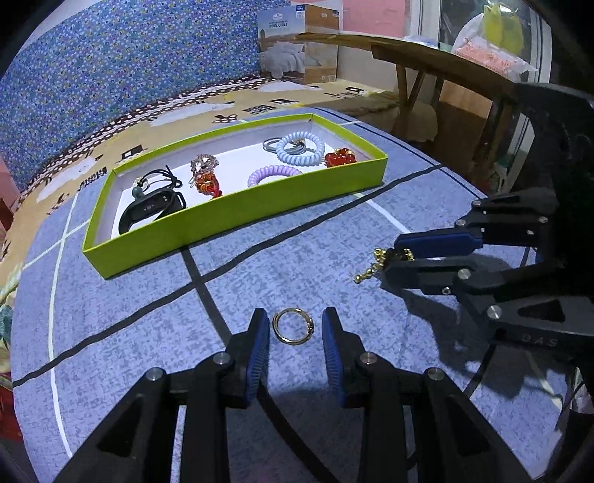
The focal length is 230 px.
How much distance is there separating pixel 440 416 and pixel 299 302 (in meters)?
0.099

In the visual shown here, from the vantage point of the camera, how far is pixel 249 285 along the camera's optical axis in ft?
0.457

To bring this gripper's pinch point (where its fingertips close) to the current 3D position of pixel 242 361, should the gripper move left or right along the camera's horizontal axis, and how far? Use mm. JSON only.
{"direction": "left", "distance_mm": 19}

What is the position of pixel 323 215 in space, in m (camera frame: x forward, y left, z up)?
(0.180, -0.024, 0.032)

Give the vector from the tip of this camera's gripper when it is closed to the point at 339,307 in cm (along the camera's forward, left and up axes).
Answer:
(0.1, -2.7, 0.4)

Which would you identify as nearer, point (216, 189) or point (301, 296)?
point (301, 296)

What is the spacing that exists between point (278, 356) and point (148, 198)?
174mm

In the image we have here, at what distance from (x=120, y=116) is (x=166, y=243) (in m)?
1.279

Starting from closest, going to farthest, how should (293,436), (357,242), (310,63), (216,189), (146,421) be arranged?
(146,421)
(293,436)
(357,242)
(216,189)
(310,63)

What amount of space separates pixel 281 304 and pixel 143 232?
0.107 m

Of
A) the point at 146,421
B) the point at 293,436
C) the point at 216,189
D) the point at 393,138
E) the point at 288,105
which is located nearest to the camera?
the point at 146,421

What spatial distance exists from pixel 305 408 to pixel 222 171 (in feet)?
0.751

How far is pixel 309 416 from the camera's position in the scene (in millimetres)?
91

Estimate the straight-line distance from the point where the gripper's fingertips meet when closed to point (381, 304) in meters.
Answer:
0.055

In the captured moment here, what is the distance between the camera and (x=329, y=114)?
1.198ft

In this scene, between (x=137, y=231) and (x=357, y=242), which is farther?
(x=357, y=242)

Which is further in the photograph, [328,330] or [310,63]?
[310,63]

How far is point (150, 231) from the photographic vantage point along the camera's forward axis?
0.135 m

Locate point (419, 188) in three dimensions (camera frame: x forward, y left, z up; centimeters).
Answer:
(21.4, -13.6, 7.3)

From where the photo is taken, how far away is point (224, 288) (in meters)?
0.138

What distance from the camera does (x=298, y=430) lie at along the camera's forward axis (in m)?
0.085

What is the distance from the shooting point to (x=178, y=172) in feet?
0.765

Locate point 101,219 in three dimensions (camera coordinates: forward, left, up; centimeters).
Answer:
(15.8, 18.2, 3.5)

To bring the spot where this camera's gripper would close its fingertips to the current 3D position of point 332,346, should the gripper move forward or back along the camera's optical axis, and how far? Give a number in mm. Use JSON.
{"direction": "back", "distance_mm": 41}

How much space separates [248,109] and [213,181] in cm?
60.8

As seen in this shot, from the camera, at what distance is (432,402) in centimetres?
5.1

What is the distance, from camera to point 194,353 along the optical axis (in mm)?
111
